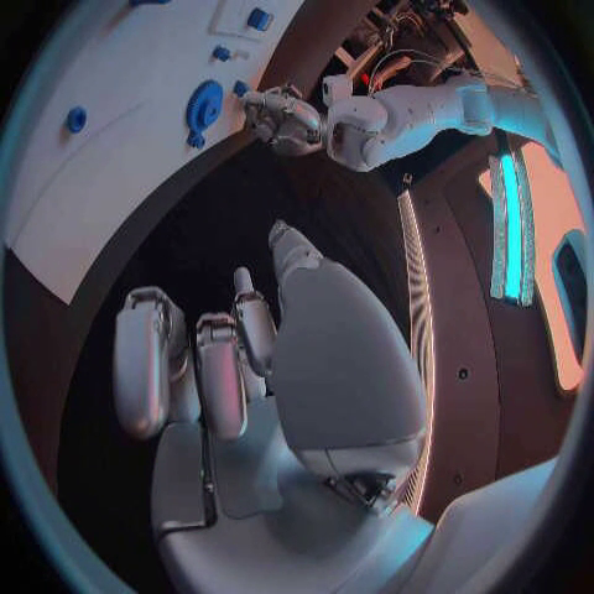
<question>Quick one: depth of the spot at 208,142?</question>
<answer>21.3 centimetres</answer>
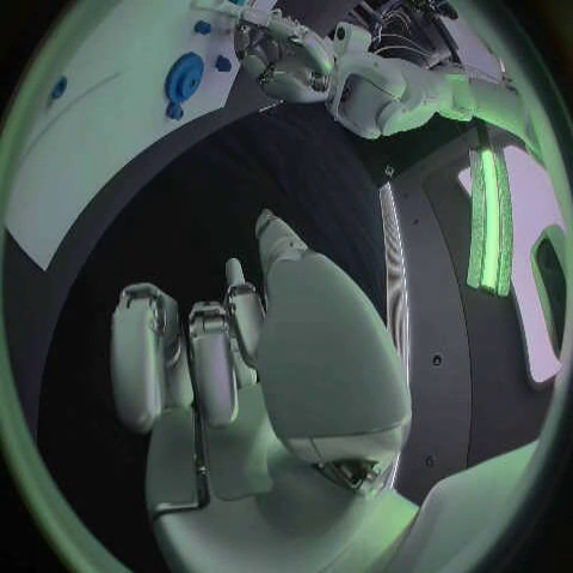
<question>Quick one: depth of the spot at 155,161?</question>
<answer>19.6 centimetres</answer>
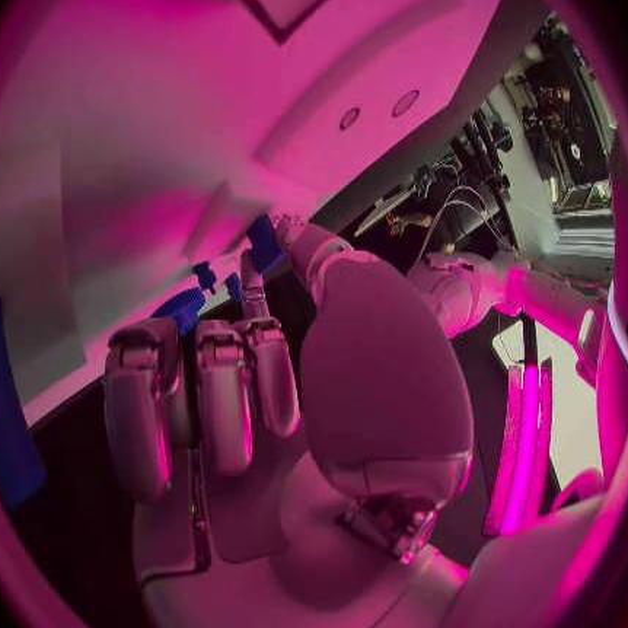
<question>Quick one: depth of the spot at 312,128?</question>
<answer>7.3 centimetres</answer>
